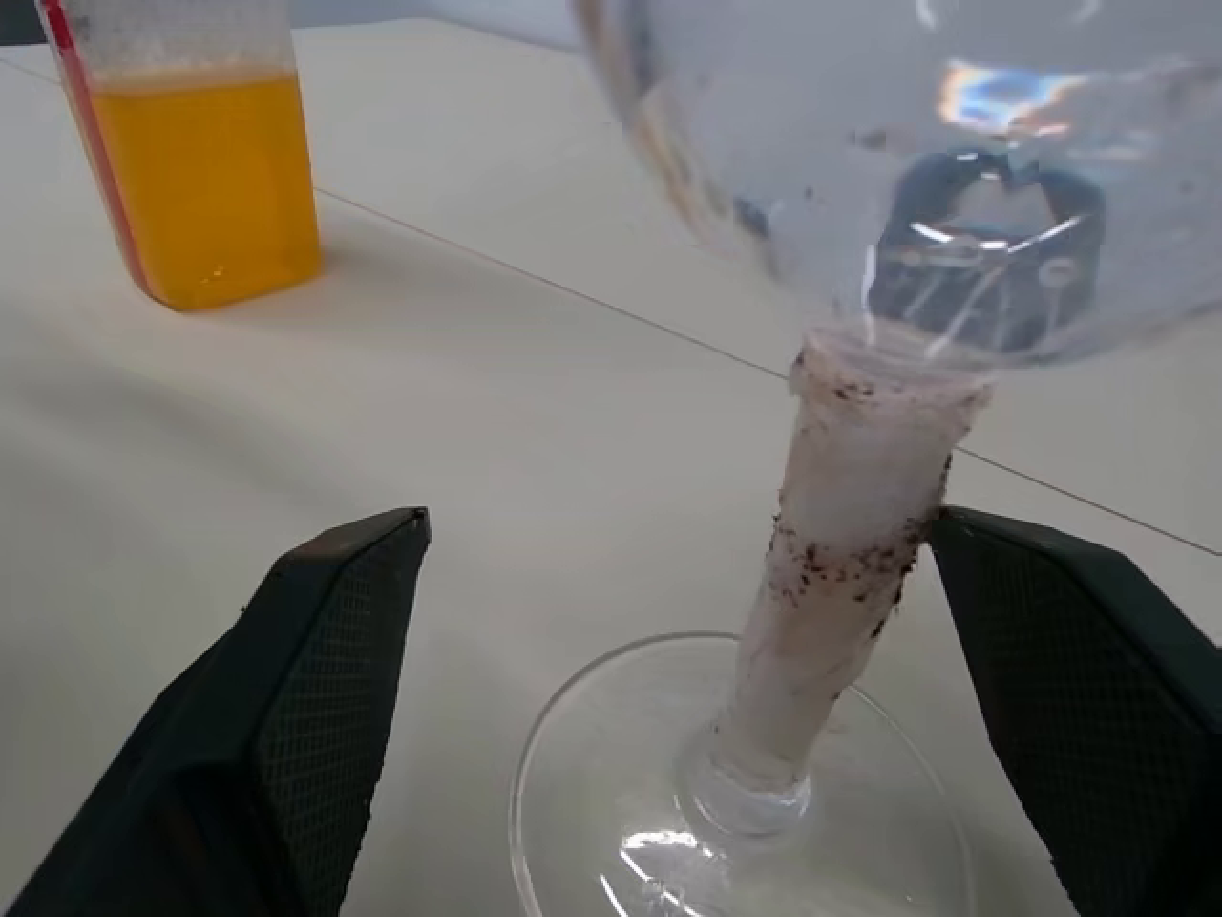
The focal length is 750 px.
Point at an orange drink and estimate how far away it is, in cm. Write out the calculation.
Position in the image: (201, 182)
Endpoints: (88, 160), (305, 125)
Apparent span = sqrt((305 - 88)^2 + (160 - 125)^2) = 220 px
Actual span: about 5.9 cm
Distance from the camera = focal length * actual span / apparent span = 750 * 5.9 / 220 = 20.1 cm
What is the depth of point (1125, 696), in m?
0.063
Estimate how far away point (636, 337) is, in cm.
22.6
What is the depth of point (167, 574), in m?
0.133
